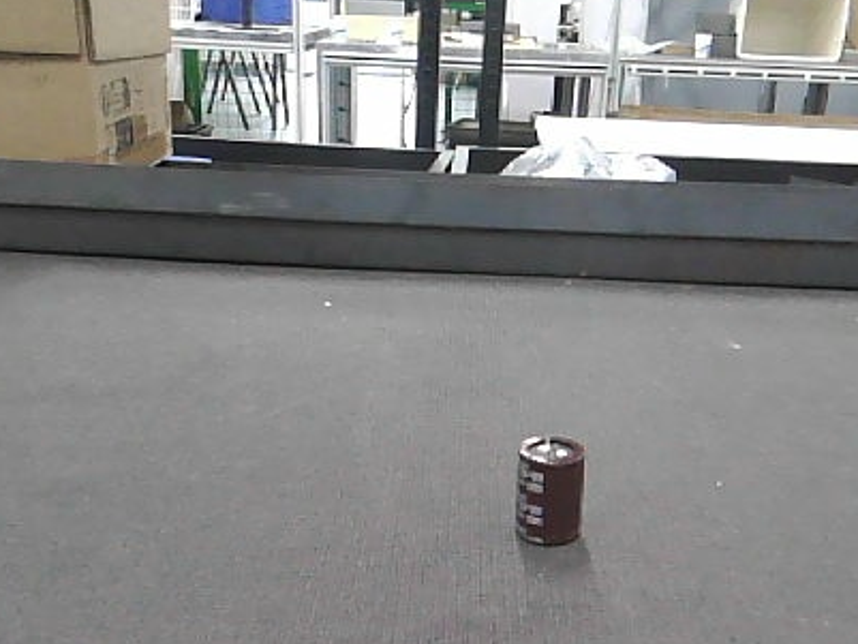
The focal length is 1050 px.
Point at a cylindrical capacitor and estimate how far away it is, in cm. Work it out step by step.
Pixel: (548, 491)
Endpoints: (549, 546), (553, 437)
Size in pixels = sqrt((553 - 549)**2 + (546 - 437)**2) = 109 px
Physical size ~ 4.9 cm
Distance = focal length * physical size / size in pixels = 1050 * 4.9 / 109 = 47.2 cm
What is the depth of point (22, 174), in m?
0.89
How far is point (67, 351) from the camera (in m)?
0.69
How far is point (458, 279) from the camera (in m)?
0.88
